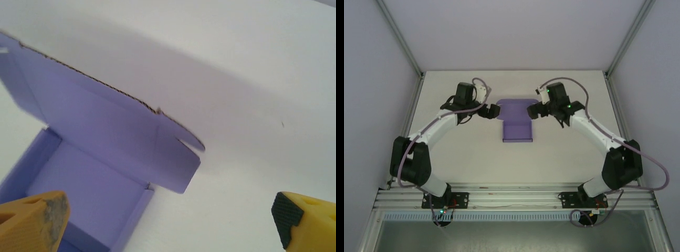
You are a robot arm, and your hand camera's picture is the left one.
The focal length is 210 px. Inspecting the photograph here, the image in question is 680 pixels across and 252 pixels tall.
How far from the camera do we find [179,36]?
0.333m

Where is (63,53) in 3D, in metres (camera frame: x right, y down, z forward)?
(-0.173, -0.117, 0.332)

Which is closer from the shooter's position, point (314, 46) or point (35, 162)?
point (35, 162)

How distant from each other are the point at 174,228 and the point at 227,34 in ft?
0.973

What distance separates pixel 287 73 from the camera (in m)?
0.304

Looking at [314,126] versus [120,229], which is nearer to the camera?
[120,229]

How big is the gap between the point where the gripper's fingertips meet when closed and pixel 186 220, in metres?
0.173

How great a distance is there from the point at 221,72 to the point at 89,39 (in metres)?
0.222

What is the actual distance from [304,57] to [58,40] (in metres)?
0.396

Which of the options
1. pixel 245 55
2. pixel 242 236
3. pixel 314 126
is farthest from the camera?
pixel 245 55

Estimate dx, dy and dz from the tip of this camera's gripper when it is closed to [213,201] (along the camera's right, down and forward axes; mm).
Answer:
(54, 58, 159)

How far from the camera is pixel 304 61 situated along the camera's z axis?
309 millimetres

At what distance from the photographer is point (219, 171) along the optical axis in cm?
26.3

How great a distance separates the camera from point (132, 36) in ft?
1.104

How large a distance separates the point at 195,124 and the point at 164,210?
4.69 inches

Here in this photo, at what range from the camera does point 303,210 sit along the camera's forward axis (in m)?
0.073

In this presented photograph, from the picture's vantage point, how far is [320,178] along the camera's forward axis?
10.04 inches

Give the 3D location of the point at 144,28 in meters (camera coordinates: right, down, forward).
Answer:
(-0.041, -0.162, 0.341)

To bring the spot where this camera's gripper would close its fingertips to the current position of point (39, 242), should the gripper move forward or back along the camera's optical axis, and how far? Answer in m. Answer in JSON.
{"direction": "back", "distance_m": 0.018}

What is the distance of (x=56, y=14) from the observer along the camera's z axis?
35.9 cm

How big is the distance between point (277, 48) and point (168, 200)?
0.281 meters

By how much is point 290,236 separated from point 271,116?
0.754 ft

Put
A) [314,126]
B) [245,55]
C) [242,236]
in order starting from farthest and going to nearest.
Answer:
[245,55]
[314,126]
[242,236]

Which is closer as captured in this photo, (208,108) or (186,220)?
(186,220)

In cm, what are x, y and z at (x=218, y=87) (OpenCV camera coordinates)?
(7.2, -5.6, 30.1)

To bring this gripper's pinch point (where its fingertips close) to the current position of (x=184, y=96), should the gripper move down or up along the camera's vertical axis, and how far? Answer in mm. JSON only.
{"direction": "up", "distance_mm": 77}

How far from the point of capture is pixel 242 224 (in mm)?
243
